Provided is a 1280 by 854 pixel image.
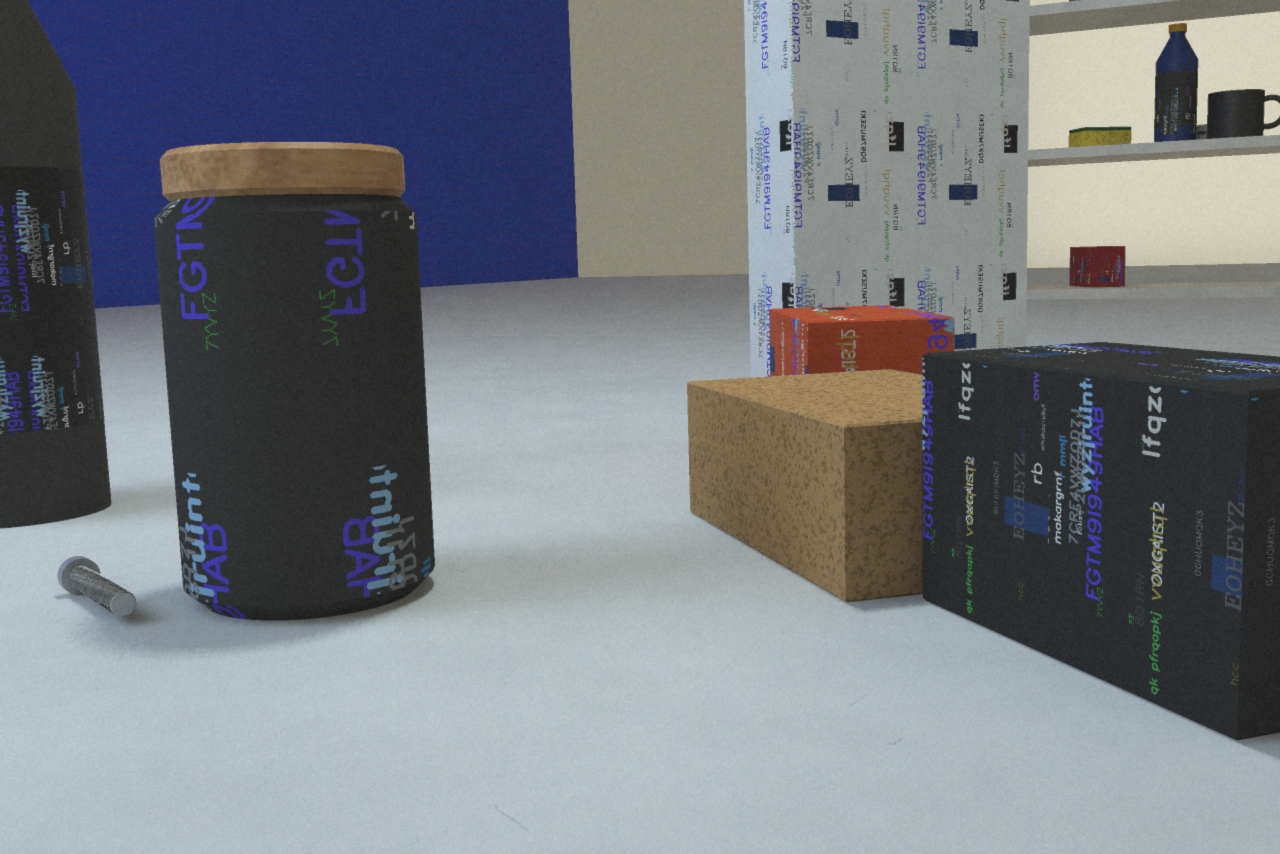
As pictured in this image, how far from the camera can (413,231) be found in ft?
1.331

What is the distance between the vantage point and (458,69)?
15.939 ft

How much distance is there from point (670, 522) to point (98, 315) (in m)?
2.718

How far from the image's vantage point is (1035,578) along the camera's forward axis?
33.7 centimetres

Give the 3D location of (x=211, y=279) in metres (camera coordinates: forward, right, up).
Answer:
(0.373, -0.124, 0.043)

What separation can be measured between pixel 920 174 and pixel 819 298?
0.374 ft

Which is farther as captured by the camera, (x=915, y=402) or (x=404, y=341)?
(x=915, y=402)

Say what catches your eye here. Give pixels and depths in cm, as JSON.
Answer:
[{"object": "jar", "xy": [294, 377], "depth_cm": 37.6}, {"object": "box", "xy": [1114, 516], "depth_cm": 30.6}]

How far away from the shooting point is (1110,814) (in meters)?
0.243

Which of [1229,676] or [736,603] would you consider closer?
[1229,676]

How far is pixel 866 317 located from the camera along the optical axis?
0.589m

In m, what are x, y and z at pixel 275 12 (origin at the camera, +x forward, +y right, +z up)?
(3.979, -1.126, 1.280)

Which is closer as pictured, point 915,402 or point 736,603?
point 736,603

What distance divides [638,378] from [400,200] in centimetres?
70.0

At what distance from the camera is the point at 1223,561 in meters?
0.275

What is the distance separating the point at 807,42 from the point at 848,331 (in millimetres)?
294

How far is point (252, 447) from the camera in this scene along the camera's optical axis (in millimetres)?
378

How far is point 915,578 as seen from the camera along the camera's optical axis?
0.396m
